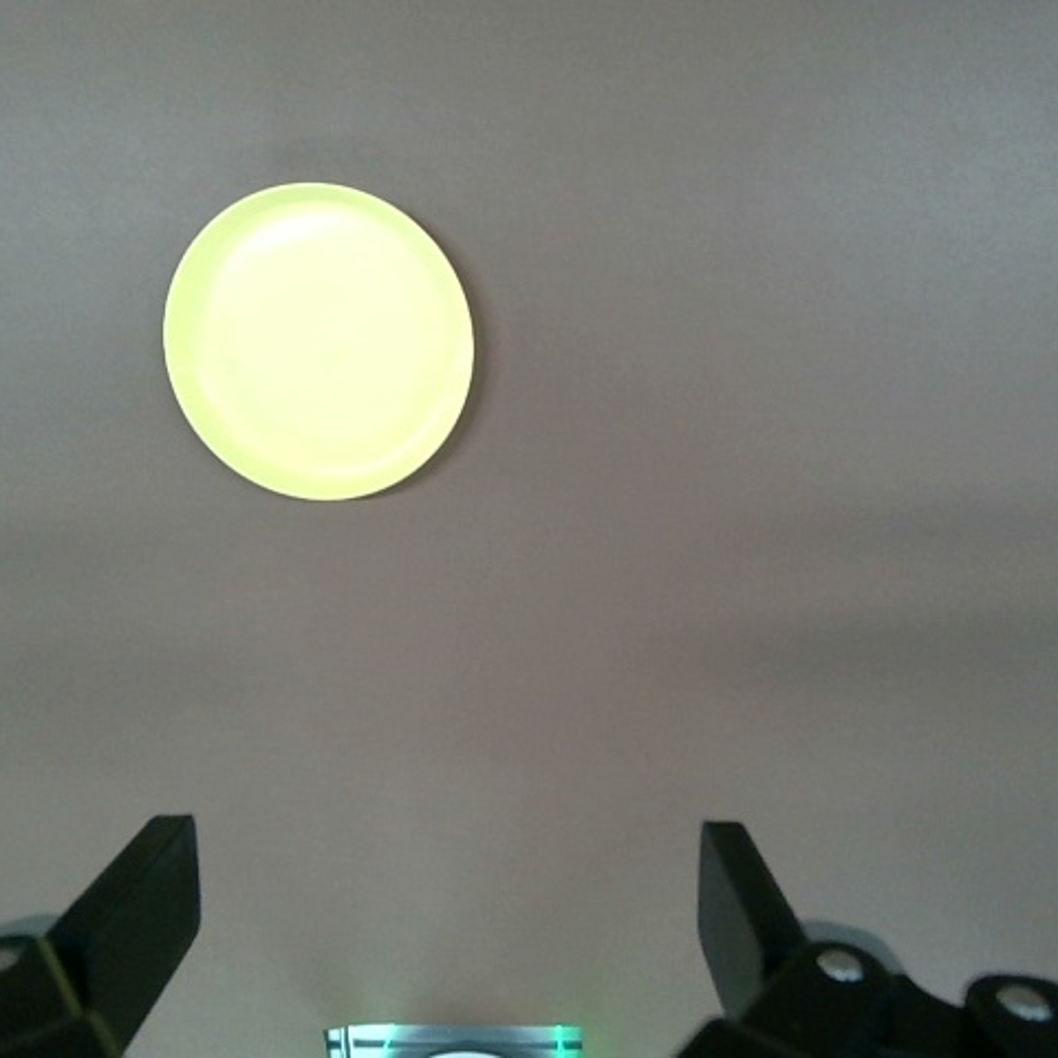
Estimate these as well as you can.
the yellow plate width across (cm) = 18.6
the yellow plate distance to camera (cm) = 52.0
